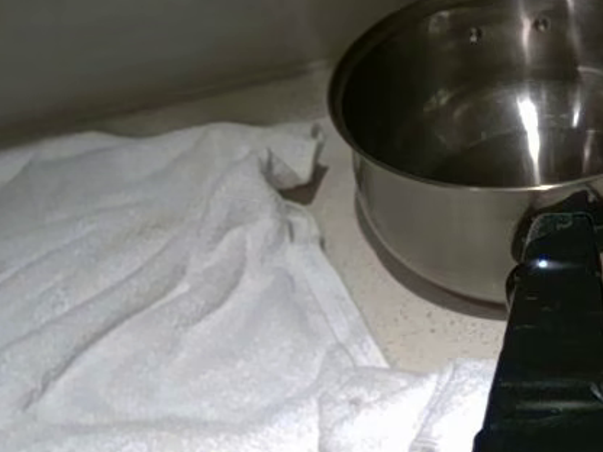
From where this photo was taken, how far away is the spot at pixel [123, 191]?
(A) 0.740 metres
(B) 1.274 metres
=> A
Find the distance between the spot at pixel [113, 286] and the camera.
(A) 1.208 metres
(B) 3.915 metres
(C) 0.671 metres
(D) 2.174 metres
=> C
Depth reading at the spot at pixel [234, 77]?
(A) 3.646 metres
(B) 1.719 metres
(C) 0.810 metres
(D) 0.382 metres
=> C
